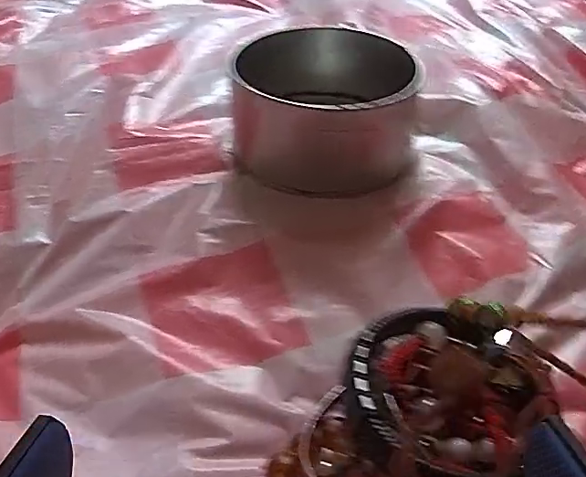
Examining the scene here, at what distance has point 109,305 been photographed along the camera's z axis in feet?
0.720

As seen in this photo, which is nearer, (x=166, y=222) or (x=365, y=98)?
(x=166, y=222)

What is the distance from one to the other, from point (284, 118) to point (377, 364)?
122mm

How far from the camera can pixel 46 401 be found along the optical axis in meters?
0.187

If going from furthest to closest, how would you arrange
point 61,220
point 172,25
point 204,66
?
1. point 172,25
2. point 204,66
3. point 61,220

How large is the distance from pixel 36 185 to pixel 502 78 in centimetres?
28.6

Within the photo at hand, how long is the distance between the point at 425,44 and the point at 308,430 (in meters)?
0.297

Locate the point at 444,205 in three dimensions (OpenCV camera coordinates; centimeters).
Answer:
(7.2, -1.6, 26.3)

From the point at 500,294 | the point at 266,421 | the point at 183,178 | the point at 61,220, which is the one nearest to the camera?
the point at 266,421

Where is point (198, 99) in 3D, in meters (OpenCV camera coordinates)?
(-0.056, -0.083, 0.325)

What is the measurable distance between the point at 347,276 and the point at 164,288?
0.247 ft

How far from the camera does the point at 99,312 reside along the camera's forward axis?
217mm

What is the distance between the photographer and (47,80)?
330 mm

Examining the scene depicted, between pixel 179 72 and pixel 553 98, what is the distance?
243 millimetres

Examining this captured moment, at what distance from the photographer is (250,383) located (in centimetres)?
19.5

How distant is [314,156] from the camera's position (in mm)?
252

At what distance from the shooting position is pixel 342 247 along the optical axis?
0.243m

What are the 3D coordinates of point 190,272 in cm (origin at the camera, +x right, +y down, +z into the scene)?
(-4.3, 1.4, 23.2)

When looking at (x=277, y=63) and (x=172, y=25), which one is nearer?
(x=277, y=63)

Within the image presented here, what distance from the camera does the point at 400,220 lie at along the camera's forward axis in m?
0.255

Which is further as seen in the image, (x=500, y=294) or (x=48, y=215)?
(x=48, y=215)

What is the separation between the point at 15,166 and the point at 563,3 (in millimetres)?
493

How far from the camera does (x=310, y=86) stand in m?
0.315
